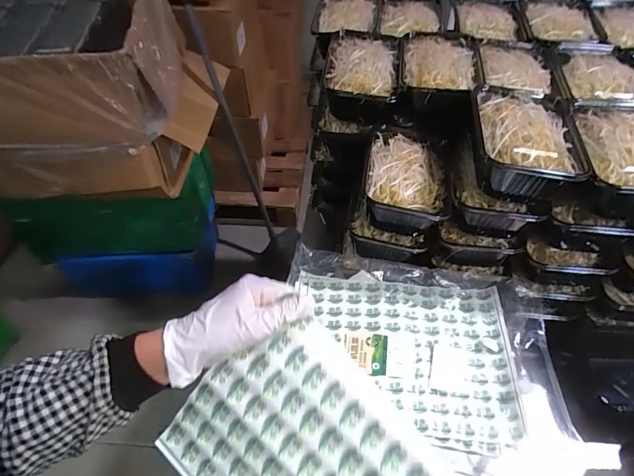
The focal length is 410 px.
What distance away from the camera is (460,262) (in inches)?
24.11

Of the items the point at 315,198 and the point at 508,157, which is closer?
the point at 508,157

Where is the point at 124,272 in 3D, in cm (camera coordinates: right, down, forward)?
(-73.9, 13.4, 156.3)

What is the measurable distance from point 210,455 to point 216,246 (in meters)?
1.513

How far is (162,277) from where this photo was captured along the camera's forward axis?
5.303ft

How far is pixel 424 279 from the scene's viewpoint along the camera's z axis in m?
0.610

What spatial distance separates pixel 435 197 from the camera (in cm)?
54.9

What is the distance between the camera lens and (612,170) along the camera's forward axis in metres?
0.469

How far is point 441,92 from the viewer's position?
0.601 m

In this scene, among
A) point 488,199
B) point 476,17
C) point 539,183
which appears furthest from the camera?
point 476,17

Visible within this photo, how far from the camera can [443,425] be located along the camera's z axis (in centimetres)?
47.4

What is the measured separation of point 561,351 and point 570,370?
32 mm

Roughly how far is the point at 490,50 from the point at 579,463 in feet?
2.092

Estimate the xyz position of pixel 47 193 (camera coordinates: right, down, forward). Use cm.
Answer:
(-73.5, -12.0, 110.9)

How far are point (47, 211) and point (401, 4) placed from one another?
1248 millimetres

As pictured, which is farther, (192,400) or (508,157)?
(508,157)

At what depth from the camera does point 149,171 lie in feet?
3.679

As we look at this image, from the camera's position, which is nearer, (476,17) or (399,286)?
(399,286)

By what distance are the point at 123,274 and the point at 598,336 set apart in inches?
59.85

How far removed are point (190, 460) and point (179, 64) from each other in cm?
116.5

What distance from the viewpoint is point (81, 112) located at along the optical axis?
0.960m

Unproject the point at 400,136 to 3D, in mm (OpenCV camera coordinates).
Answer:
(128, -156, 626)

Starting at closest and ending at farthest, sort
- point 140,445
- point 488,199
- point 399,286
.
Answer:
point 488,199 → point 399,286 → point 140,445
